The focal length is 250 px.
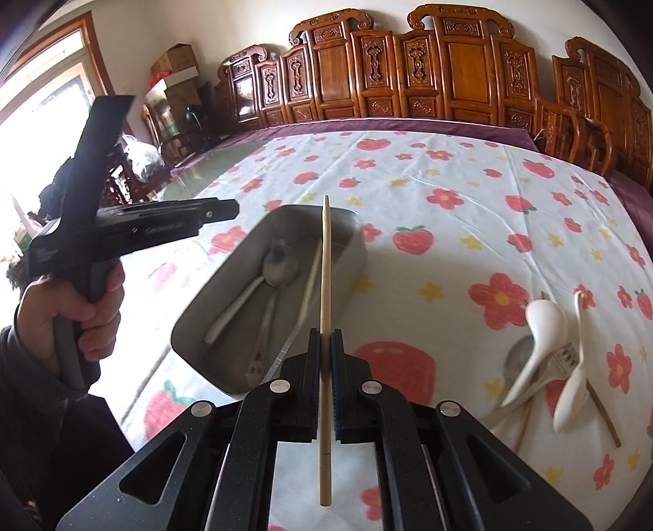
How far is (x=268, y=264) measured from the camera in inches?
11.14

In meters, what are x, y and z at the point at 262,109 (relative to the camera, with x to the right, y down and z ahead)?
(-0.419, -1.111, 1.383)

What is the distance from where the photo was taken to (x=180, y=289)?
0.326 m

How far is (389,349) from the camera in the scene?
20.5cm

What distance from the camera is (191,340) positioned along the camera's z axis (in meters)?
0.222

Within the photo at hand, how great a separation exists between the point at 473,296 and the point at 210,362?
0.897 ft

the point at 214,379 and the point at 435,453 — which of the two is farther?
the point at 214,379

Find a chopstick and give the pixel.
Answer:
(325, 286)

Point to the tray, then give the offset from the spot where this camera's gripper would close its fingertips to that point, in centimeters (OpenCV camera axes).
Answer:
[229,286], offset (-10.5, -2.5, 13.0)

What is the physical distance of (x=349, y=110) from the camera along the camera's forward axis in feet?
3.742

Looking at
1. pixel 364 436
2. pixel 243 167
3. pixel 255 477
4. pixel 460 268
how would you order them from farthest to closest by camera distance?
pixel 243 167 > pixel 460 268 > pixel 364 436 > pixel 255 477

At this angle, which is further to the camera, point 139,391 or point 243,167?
point 243,167

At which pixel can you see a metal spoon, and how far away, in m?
(280, 266), 0.273 m

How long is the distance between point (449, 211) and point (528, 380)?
0.783ft

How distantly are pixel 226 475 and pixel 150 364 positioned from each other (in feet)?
0.952

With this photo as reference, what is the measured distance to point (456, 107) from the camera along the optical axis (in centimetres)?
85.7

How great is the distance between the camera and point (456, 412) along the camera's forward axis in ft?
0.204

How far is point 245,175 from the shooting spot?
56.4cm

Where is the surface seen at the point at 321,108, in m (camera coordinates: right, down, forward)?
(-0.019, -0.949, 1.202)

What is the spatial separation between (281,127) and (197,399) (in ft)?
4.980
